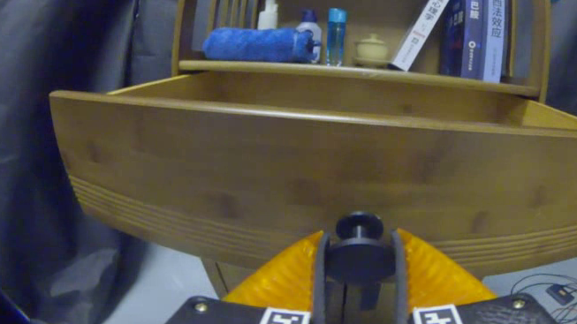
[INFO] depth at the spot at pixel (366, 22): 607 millimetres
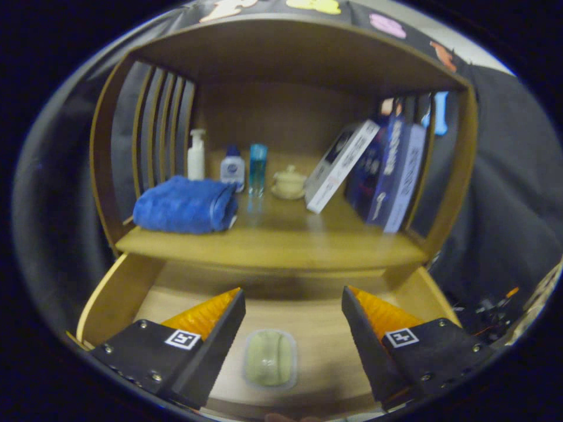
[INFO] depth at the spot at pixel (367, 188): 388 millimetres
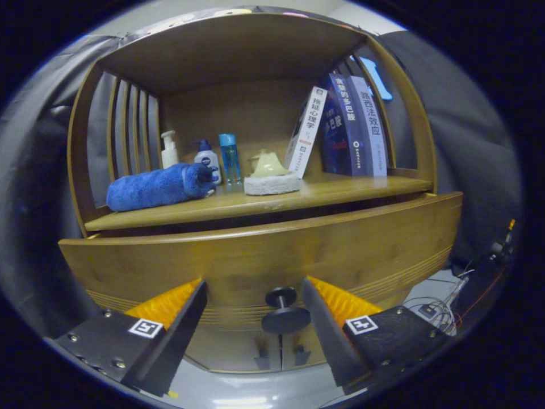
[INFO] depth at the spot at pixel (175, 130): 470 millimetres
